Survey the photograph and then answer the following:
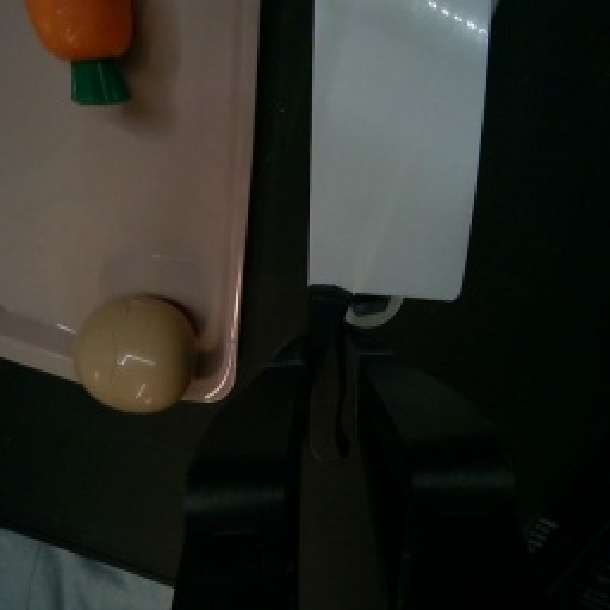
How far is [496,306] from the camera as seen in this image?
0.18 meters

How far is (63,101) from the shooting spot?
0.15 m

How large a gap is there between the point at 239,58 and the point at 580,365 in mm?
197

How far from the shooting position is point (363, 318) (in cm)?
18.6

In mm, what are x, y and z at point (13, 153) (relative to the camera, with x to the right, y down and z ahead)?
(-130, -49, 163)

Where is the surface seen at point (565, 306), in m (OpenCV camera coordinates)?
(0.126, 0.001, 0.180)

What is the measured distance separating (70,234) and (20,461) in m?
0.13

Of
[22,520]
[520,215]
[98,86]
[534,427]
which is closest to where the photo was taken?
[98,86]

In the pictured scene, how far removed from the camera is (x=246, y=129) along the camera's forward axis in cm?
15.1

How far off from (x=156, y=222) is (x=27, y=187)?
0.197 feet

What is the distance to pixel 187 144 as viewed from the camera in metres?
0.16

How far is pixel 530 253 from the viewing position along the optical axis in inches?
6.79

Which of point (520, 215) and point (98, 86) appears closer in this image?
point (98, 86)

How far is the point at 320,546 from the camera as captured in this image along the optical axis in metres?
0.25

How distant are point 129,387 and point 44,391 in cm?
9.0

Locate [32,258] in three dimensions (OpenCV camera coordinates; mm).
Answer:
(-134, -16, 180)

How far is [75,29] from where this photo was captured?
120 mm

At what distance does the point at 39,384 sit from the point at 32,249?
0.217 feet

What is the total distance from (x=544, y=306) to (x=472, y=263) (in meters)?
0.04

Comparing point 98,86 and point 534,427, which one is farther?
point 534,427

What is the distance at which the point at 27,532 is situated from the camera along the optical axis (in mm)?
256

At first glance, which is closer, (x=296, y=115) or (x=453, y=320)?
(x=296, y=115)

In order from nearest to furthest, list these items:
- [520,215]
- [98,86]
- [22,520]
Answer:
[98,86] < [520,215] < [22,520]
